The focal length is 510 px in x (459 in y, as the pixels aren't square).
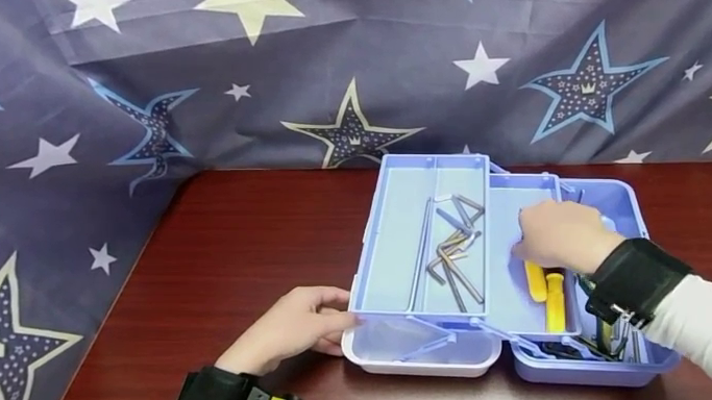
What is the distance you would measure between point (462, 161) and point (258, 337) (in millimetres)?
302

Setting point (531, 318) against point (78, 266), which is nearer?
point (531, 318)

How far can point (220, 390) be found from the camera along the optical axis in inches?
17.41

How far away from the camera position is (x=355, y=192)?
2.495 ft

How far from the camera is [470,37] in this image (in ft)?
1.863

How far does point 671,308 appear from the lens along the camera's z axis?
1.128 feet

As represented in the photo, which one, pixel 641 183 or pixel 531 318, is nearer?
pixel 531 318

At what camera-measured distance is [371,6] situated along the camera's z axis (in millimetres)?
607

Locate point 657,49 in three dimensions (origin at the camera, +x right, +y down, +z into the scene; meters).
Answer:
(0.373, -0.209, 0.583)

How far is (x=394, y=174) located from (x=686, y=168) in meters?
0.453

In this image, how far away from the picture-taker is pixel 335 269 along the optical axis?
0.650 m

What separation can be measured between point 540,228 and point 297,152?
16.80 inches

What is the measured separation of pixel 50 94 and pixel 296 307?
0.292m

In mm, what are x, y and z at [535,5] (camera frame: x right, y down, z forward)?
(191, -232, 521)

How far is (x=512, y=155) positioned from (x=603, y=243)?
34.5 cm

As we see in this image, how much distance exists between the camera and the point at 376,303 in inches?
18.82

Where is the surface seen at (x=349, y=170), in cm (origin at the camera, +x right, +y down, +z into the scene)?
(-0.8, -5.0, 78.7)

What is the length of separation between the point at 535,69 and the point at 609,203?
209 mm

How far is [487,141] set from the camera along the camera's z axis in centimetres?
70.5

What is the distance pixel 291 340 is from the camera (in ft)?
1.554
